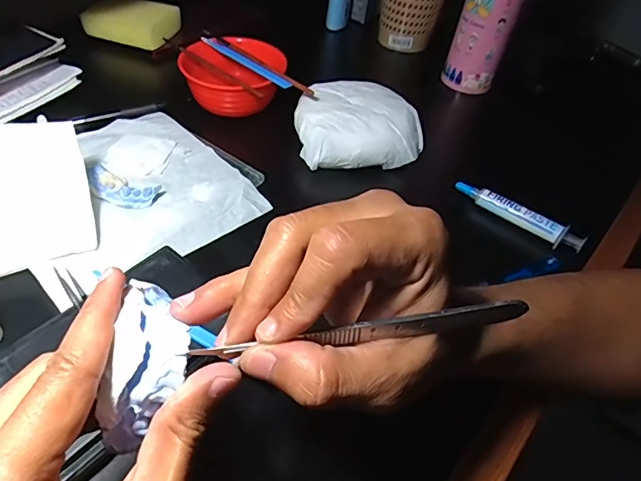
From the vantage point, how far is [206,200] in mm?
406

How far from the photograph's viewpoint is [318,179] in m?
0.483

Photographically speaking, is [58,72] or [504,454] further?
[58,72]

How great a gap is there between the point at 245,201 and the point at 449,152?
1.410ft

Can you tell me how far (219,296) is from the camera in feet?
0.635

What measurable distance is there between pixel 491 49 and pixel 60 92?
47.9cm

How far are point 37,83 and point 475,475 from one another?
533mm

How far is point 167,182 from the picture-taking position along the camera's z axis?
0.414 m

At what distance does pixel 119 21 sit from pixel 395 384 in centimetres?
56.8

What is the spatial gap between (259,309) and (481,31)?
49.0 centimetres

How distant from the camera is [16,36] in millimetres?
504

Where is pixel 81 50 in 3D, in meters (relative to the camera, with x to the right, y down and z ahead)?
(-0.297, -0.237, 0.580)

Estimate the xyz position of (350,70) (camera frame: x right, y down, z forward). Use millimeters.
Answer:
(45, -265, 759)

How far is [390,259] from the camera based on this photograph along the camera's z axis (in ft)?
0.597

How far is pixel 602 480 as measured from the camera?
106.3 cm

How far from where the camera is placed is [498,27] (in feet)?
1.792

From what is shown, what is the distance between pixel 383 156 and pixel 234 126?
0.172m

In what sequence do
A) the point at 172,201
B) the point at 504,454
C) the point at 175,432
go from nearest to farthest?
the point at 175,432
the point at 504,454
the point at 172,201

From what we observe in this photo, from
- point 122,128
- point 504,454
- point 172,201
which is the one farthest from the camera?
point 122,128

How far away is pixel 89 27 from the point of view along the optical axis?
576 mm

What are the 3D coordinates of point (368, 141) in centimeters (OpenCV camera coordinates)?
(4.4, -9.2, 45.3)

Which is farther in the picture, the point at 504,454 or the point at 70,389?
the point at 504,454
